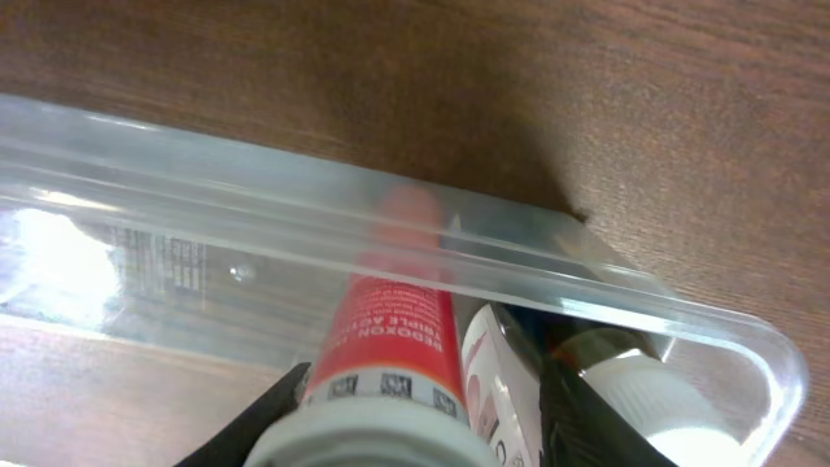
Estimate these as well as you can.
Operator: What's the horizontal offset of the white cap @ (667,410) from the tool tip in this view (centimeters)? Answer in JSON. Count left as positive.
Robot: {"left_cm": -4.8}
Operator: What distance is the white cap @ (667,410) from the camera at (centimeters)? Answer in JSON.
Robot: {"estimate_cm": 7.8}
